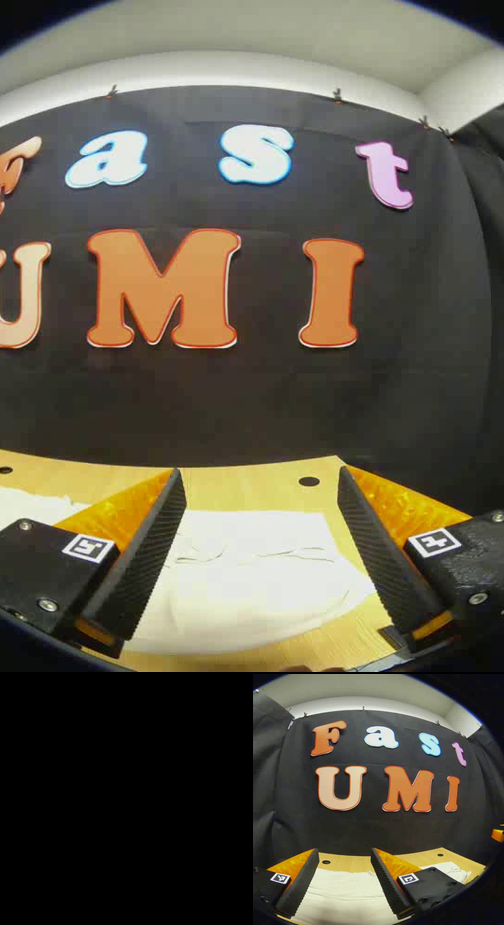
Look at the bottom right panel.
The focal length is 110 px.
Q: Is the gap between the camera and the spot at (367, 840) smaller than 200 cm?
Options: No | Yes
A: Yes
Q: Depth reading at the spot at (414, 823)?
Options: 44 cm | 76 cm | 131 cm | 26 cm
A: 76 cm
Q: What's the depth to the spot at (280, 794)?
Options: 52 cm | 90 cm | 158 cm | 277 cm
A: 52 cm
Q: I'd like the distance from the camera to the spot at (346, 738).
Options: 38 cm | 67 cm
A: 67 cm
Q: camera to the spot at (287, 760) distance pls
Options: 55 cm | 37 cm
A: 55 cm
